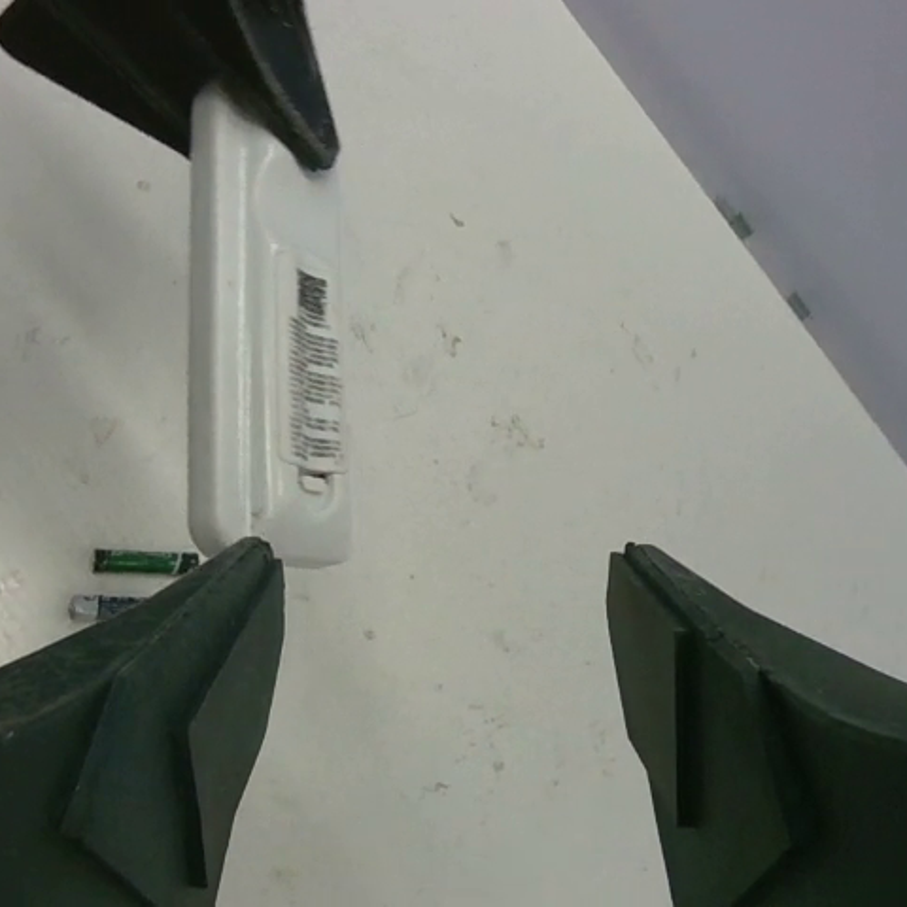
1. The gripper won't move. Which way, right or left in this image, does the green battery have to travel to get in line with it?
right
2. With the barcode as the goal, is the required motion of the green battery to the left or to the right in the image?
right
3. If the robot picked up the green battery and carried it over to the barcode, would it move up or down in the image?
up
